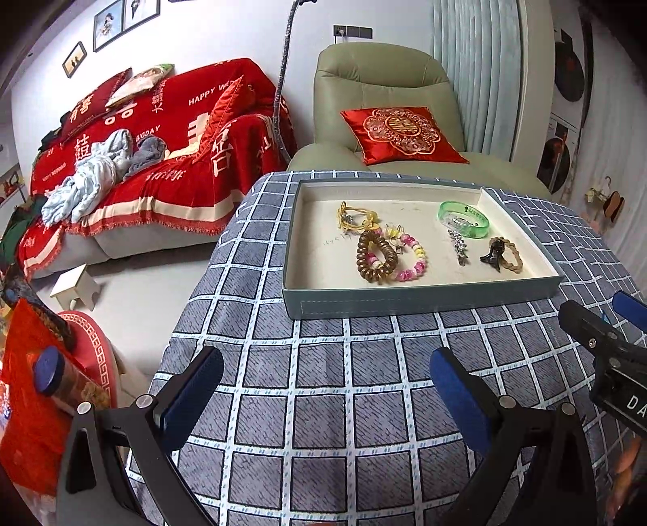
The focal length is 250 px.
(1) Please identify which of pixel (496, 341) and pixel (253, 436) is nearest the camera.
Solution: Pixel (253, 436)
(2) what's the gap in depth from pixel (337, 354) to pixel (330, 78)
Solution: 748 mm
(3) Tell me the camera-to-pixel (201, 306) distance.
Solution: 206 mm
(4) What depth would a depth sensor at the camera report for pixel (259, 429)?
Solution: 137 mm
